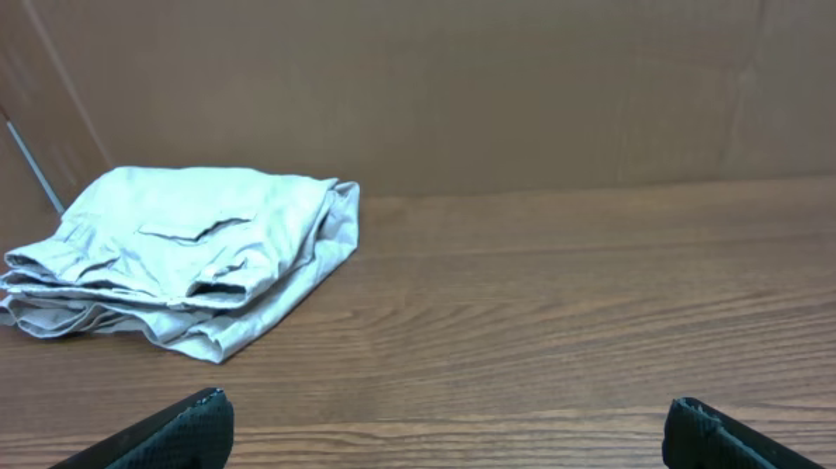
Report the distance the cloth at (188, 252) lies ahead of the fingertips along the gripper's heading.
31.1 cm
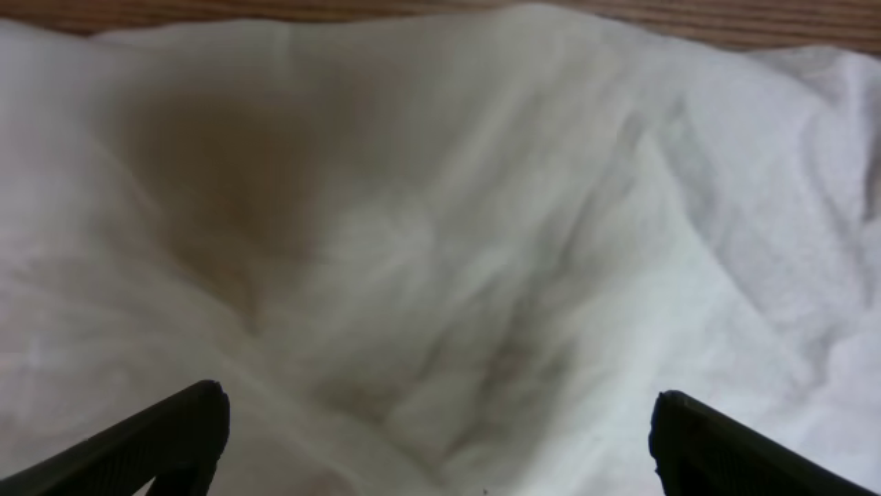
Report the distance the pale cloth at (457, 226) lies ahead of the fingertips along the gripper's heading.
6.1 cm
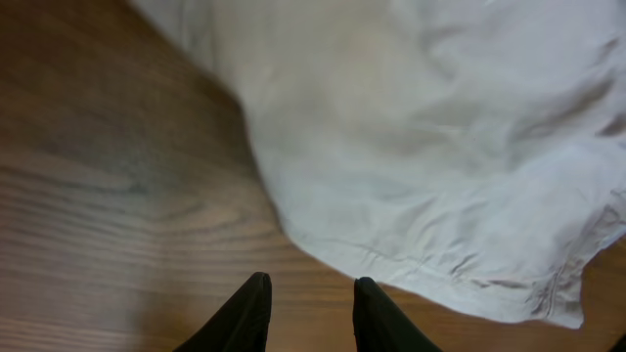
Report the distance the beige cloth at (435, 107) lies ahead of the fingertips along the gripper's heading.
15.5 cm
